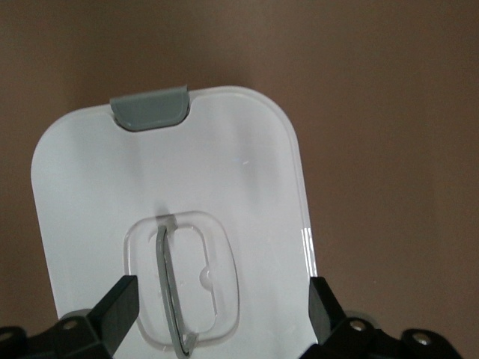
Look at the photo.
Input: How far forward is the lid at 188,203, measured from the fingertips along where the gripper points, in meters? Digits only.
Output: 0.087
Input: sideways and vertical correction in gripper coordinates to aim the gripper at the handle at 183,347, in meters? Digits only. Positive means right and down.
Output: [-0.042, 0.092]
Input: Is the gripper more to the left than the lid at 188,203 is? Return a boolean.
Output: false
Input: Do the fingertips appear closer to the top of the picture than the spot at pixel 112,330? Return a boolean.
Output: true
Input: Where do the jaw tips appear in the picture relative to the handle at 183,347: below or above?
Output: above
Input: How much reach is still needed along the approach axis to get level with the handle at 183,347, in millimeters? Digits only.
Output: 84
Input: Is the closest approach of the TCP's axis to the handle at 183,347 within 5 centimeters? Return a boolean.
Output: false
